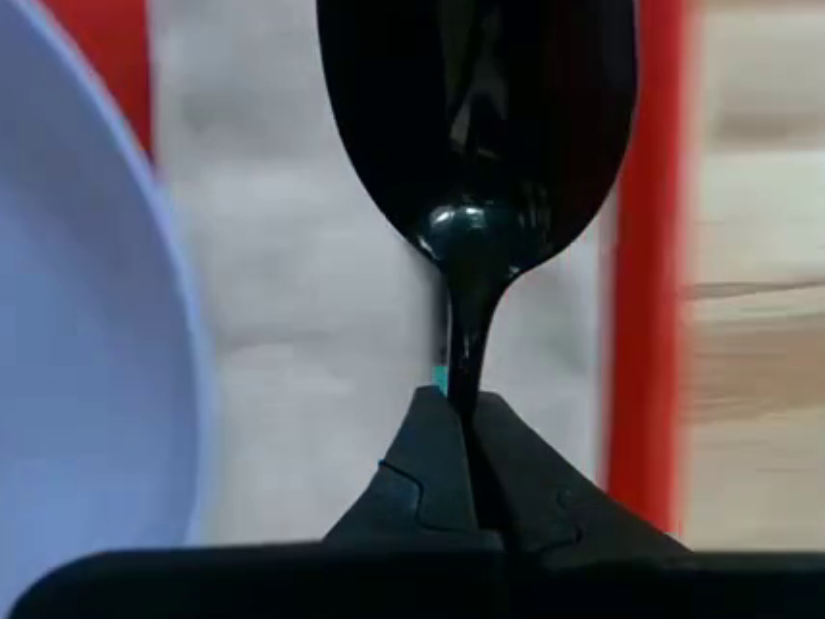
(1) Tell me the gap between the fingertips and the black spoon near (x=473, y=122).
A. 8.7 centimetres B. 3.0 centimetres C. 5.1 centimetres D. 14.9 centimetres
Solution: C. 5.1 centimetres
